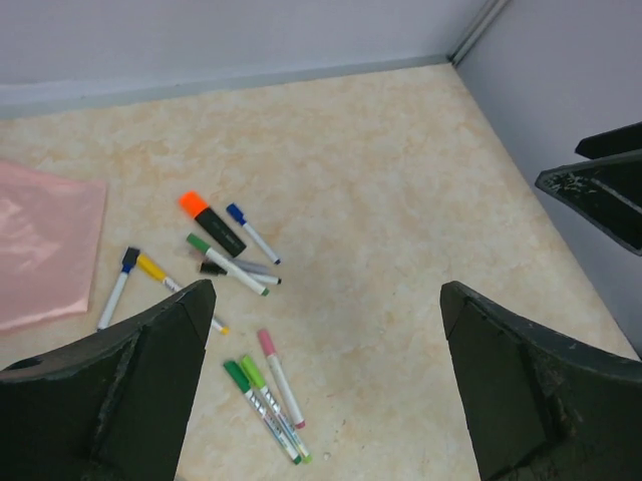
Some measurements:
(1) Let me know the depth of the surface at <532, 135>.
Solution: 79.3cm
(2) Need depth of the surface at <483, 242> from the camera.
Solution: 67.6cm
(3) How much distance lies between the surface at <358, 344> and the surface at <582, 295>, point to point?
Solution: 46.1cm
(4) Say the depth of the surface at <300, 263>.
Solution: 54.7cm
